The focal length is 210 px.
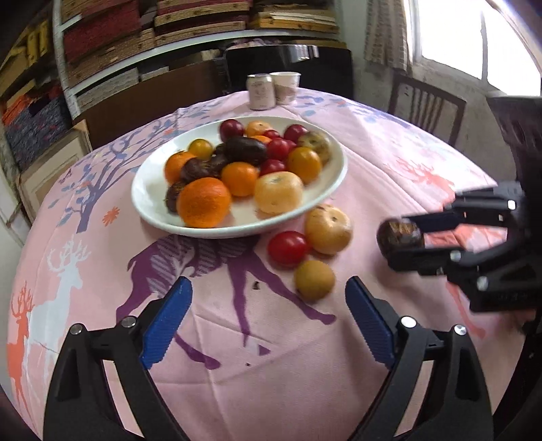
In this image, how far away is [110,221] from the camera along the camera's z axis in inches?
8.62

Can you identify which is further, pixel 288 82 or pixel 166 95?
pixel 166 95

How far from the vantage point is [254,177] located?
0.644 feet

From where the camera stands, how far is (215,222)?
168mm

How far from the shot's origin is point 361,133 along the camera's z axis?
31.2 centimetres

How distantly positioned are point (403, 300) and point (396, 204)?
113 mm

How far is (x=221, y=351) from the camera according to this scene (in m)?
0.120

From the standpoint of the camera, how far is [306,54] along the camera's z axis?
1.009m

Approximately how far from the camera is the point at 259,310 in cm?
14.1

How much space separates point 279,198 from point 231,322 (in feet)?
0.337

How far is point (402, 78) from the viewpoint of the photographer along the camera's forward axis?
59.9cm

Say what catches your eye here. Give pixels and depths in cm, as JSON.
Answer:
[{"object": "red tomato", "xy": [288, 248], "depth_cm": 15.0}, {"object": "small brownish fruit", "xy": [314, 280], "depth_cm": 13.0}, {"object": "white plate", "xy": [152, 204], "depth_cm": 20.3}]

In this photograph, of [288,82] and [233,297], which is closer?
[233,297]

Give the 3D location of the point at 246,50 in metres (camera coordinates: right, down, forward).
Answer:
(-0.121, -0.970, 0.867)

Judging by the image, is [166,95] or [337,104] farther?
[166,95]

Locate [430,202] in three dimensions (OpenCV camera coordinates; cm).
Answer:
(19.4, -2.5, 19.4)

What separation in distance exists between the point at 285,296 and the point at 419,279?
0.113 meters

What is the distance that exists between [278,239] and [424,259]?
105mm
